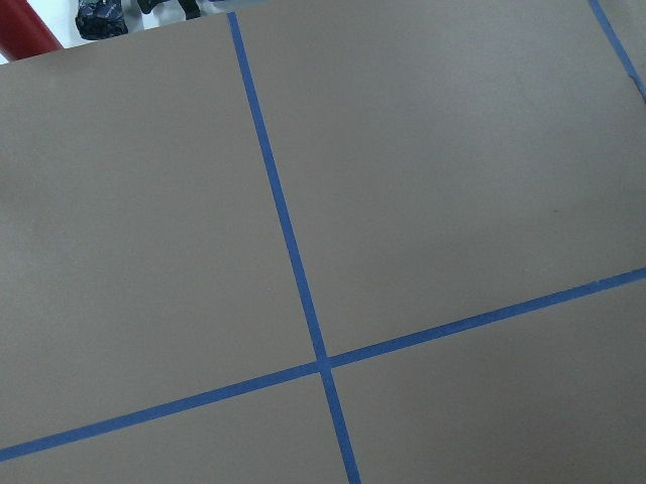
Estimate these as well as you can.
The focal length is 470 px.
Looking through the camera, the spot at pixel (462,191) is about 0.469 meters away.
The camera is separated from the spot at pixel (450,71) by 0.507 meters.
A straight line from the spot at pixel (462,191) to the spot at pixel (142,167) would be 0.325 meters long.
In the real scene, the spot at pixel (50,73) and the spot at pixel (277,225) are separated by 0.309 meters, point to point.
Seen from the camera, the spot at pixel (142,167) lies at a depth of 0.481 meters.
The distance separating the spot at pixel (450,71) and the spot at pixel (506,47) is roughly 0.069 meters.
